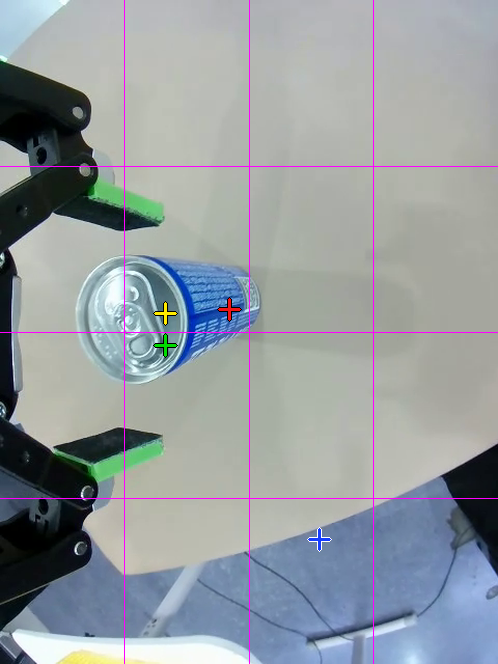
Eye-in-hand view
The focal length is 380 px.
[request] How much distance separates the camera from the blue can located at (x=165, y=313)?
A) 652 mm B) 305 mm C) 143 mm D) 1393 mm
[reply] C)
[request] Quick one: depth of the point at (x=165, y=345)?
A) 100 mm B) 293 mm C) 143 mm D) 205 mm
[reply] C)
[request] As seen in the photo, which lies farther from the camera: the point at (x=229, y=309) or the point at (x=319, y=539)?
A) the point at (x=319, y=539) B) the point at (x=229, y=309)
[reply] A)
